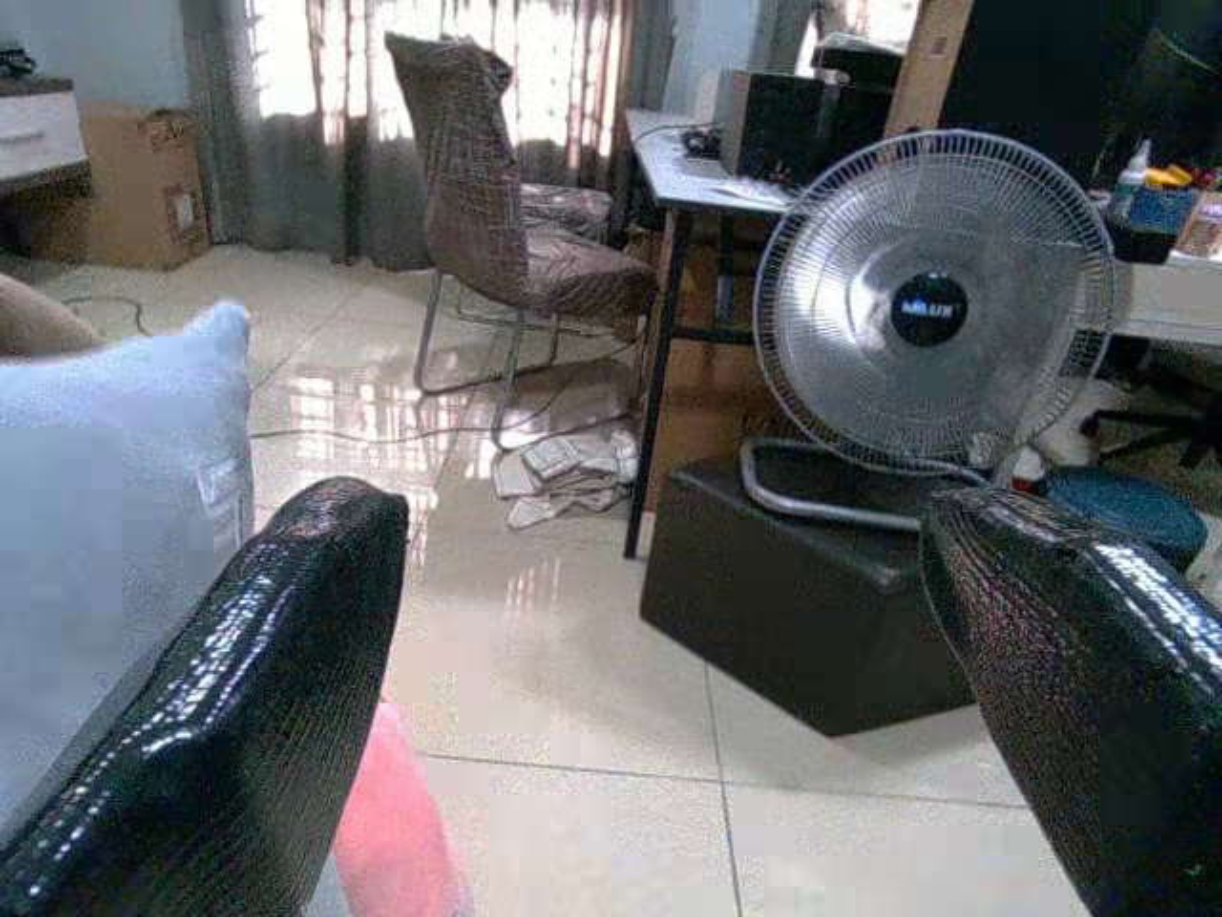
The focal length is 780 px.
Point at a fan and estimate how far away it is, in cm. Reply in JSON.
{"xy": [936, 287], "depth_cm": 96.2}
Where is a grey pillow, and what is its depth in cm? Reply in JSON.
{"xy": [125, 447], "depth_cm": 27.3}
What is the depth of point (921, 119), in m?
1.113
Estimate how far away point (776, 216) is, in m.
1.126
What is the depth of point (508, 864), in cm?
93.1
